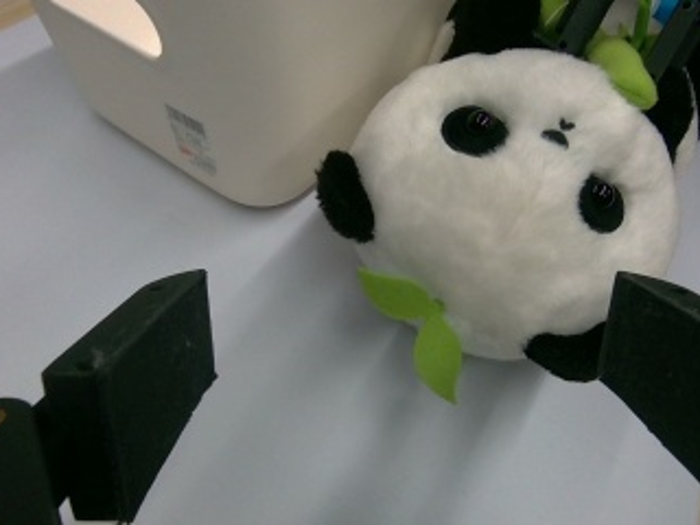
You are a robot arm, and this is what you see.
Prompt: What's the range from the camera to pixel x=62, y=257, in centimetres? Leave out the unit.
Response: 24.8

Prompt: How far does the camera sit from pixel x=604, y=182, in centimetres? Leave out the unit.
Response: 16.1

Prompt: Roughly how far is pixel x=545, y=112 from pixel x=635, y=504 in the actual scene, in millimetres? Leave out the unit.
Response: 164

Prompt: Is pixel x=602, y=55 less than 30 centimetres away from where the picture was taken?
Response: Yes.

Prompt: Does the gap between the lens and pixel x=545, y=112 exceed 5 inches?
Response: Yes.

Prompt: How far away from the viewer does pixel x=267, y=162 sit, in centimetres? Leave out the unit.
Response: 24.1

